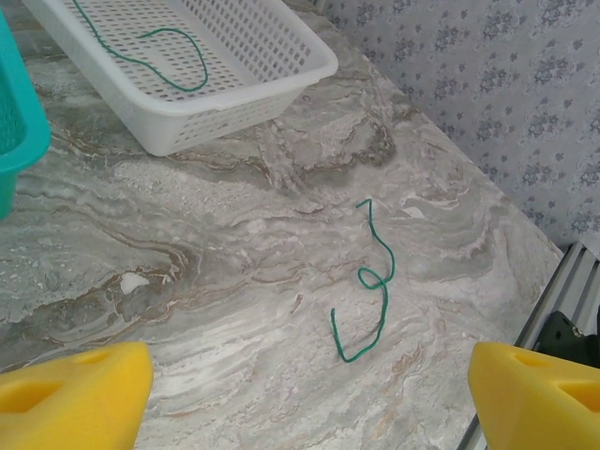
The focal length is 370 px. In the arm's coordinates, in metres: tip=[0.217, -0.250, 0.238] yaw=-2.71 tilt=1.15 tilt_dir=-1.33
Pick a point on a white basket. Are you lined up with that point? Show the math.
White basket: at (216, 117)
Spot straight below the gripper: below the image
Error right in the image: about -0.036 m
Error up in the image: about 0.278 m
Image right, in the arm's axes = (cos(yaw), sin(yaw)) = (cos(-2.71), sin(-2.71)) = (-0.908, -0.418)
Image up, in the arm's axes = (-sin(yaw), cos(yaw)) = (0.418, -0.908)
Move = error right * image right + error up * image up = -0.036 * (-0.908, -0.418) + 0.278 * (0.418, -0.908) = (0.149, -0.237) m
Goal = tip + move = (0.217, -0.250) + (0.149, -0.237) = (0.366, -0.487) m
Length of the move = sqrt(0.149^2 + (-0.237)^2) = 0.280 m
Lined up (within 0.02 m)? 0.280 >= 0.02, so no
